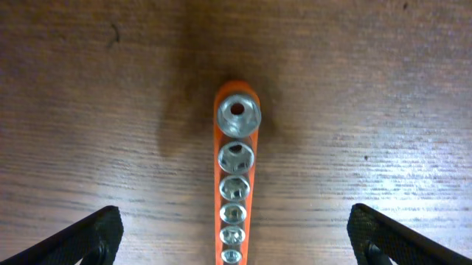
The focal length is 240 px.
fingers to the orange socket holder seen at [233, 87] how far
0.051 m.
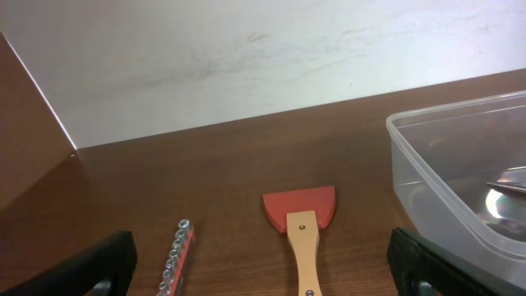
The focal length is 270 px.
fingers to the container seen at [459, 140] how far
0.310 m.
